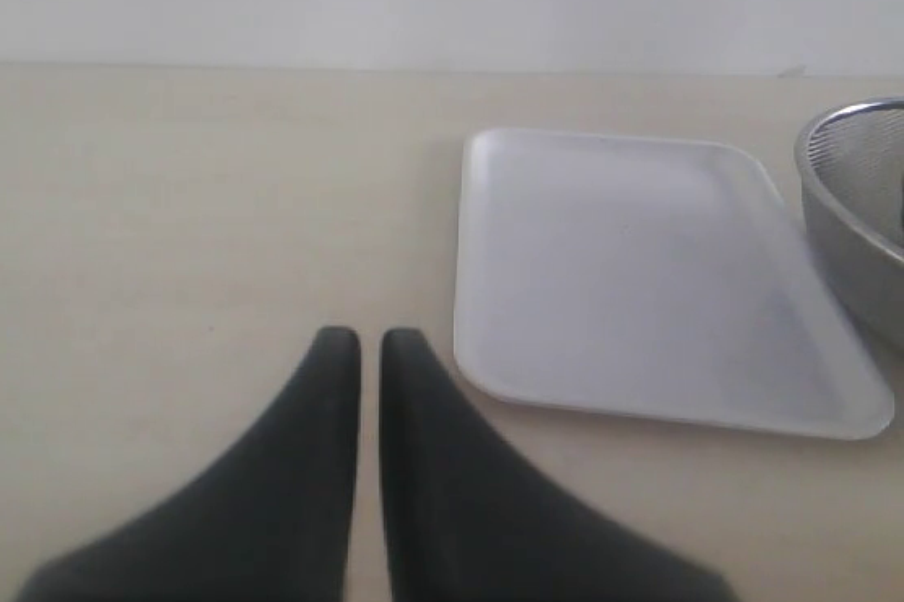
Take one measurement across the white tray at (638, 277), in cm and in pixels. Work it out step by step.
True size ~ 19.7 cm
Opposite edges: (458, 256), (830, 297)
Size in the image = sqrt((830 - 458)**2 + (297 - 256)**2) = 374 px
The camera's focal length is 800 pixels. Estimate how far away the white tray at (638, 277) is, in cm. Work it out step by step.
Distance from the camera = focal length * true size / size in the image = 800 * 19.7 / 374 = 42.1 cm
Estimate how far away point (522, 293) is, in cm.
42.5
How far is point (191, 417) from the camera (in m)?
0.345
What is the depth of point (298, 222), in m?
0.475
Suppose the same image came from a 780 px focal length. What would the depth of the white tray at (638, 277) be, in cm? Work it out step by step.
Distance from the camera = focal length * true size / size in the image = 780 * 19.7 / 374 = 41.1 cm
